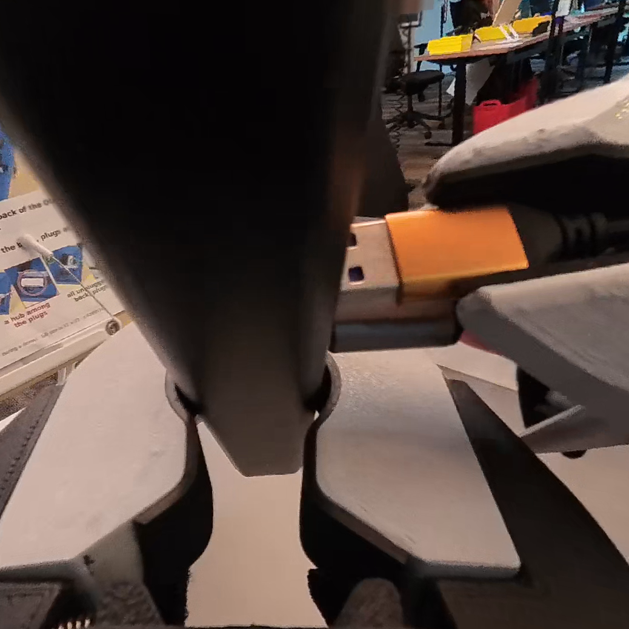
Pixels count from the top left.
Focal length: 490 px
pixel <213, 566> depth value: 13.3in
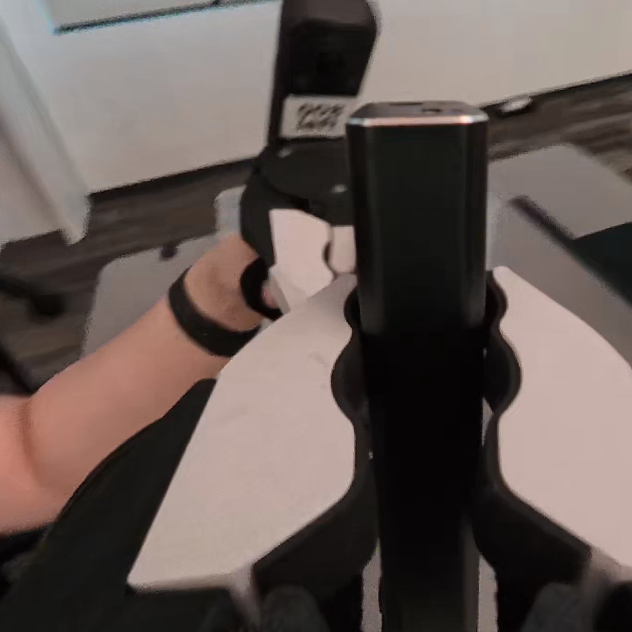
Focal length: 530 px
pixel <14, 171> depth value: 104.5in
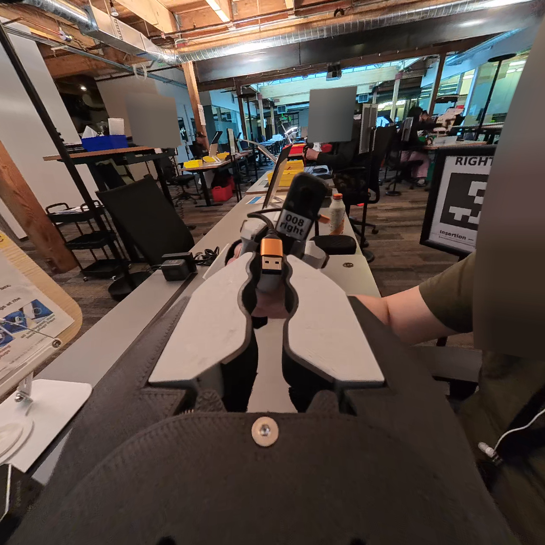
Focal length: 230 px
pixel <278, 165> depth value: 43.4in
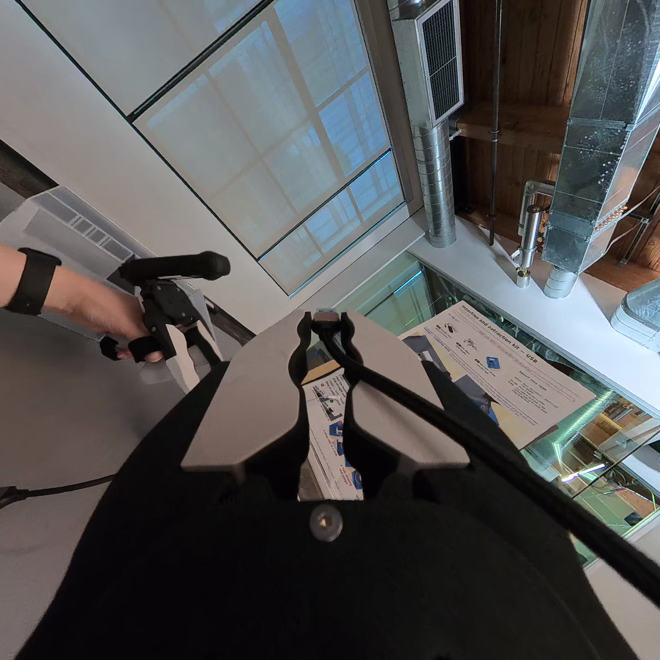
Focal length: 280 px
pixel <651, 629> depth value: 91.2in
